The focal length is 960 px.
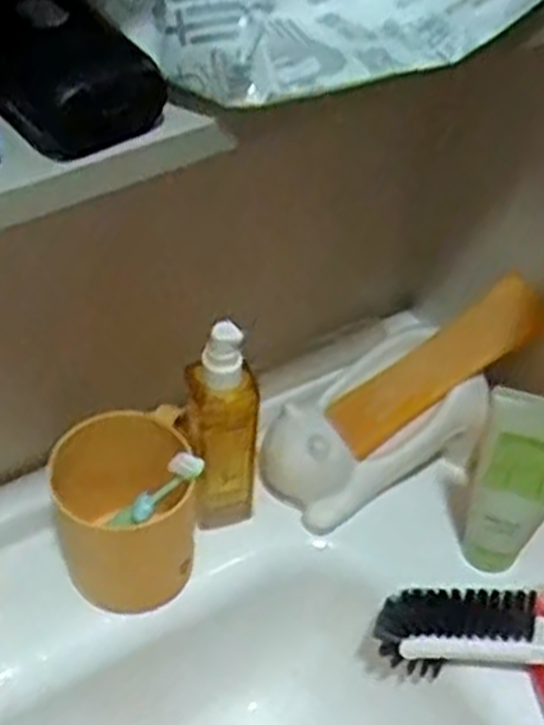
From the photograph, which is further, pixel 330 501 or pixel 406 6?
pixel 330 501

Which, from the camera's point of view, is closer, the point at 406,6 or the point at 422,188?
the point at 406,6

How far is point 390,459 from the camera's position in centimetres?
63.5

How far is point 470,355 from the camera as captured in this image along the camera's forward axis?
2.063 feet

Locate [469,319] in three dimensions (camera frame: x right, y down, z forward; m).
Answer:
(0.125, -0.024, 0.625)

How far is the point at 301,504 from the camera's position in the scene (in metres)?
0.629

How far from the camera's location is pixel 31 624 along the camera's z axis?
58.7 cm

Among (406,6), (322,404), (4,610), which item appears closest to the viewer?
(406,6)

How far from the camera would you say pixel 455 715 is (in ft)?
1.924

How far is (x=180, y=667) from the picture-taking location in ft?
2.060

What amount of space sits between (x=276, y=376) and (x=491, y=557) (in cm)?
22.5

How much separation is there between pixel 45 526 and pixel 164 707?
150 millimetres

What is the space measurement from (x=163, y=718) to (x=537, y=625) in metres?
0.258

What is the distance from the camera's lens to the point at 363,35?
424 millimetres

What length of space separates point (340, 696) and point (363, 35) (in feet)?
1.346

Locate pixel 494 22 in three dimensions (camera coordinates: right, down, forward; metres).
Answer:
(0.090, -0.134, 0.420)

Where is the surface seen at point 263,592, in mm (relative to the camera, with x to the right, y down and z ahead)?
(-5, 155, 627)

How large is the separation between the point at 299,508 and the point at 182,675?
0.459 ft

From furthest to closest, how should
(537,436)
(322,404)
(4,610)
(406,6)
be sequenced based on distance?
(322,404)
(4,610)
(537,436)
(406,6)

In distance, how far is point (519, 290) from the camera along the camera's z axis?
61.7 centimetres

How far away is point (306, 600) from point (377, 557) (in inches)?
2.19

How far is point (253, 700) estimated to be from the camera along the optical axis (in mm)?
631
